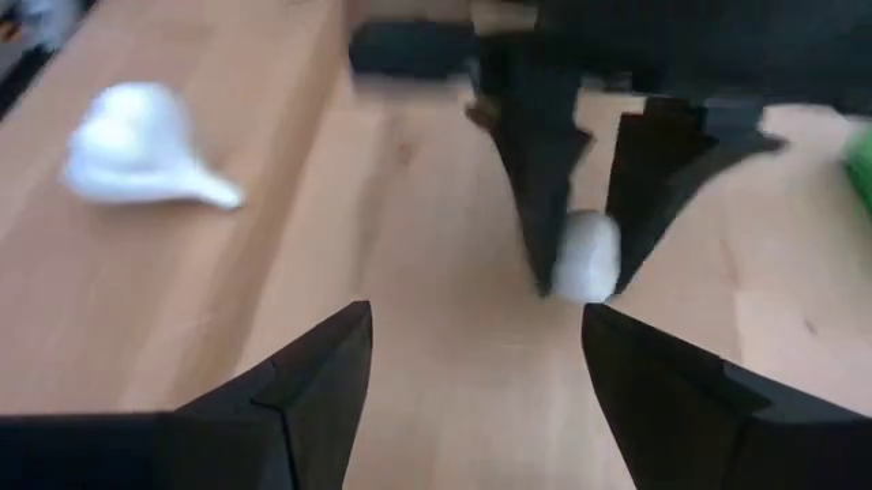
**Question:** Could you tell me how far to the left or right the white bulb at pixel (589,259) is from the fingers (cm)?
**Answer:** 4.6 right

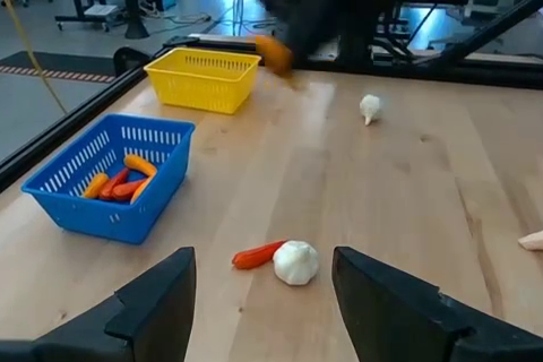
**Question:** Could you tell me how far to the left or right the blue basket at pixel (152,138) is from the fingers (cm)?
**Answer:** 10.2 left

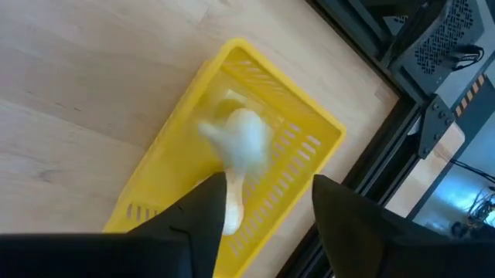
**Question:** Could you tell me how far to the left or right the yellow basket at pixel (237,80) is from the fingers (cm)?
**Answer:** 1.9 left

